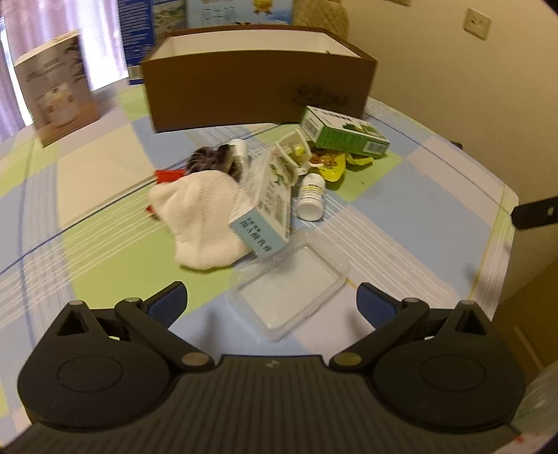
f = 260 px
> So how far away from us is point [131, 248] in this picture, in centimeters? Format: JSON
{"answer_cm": 23.0}
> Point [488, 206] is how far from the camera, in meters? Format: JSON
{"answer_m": 0.292}
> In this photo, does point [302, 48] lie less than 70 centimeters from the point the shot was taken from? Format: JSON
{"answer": true}
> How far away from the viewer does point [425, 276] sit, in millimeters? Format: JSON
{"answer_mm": 220}
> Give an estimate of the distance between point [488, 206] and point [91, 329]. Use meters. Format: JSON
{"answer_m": 0.452}
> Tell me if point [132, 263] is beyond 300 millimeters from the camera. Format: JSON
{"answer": false}
